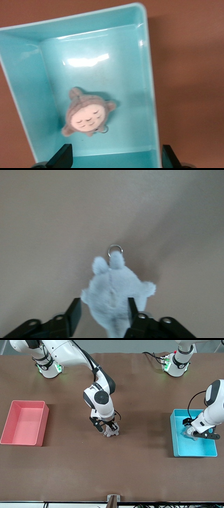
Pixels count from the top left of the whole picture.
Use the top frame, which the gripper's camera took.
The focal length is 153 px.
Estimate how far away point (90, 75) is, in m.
0.341
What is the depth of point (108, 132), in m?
0.378
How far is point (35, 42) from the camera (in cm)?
32.0
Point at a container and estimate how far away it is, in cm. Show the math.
Pixel: (152, 98)
Endpoints: (16, 107), (154, 93)
Size in the image = sqrt((154 - 16)**2 + (107 - 93)**2) = 139 px
True size ~ 24.3 cm
Depth = focal length * true size / size in the image = 153 * 24.3 / 139 = 26.7 cm
